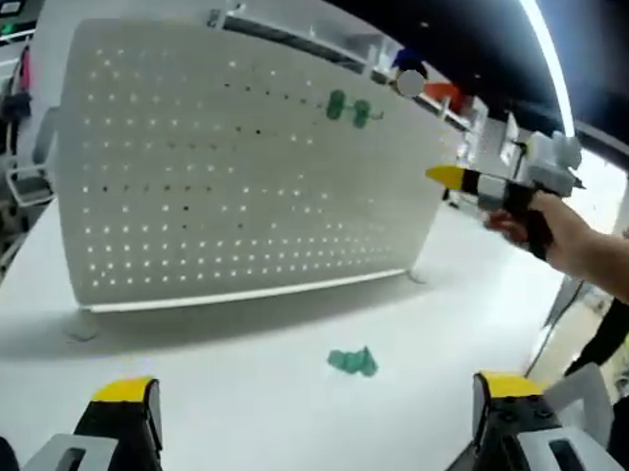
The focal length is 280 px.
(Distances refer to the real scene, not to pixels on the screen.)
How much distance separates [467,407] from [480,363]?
0.405 feet

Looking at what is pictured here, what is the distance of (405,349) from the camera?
414 mm

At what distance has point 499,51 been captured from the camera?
2.411m

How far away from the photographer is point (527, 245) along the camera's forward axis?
0.275 metres

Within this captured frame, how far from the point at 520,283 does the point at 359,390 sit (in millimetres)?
907

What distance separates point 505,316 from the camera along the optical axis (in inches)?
23.12

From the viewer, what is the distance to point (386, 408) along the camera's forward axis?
11.70 inches

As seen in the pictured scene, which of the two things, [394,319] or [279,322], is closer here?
[279,322]

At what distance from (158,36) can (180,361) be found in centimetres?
37.2

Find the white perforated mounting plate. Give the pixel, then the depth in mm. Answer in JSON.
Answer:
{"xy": [230, 176], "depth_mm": 334}

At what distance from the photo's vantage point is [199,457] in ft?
0.613

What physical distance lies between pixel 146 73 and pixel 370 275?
55.2cm

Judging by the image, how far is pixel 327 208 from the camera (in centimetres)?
44.3

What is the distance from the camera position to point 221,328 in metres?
0.361

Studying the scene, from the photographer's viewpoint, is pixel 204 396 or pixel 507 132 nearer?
pixel 204 396

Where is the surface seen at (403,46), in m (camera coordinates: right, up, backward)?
(1.247, 2.686, -3.162)

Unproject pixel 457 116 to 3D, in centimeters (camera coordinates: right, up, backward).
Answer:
(220.9, 187.5, -367.0)

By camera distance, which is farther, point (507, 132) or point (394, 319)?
point (507, 132)
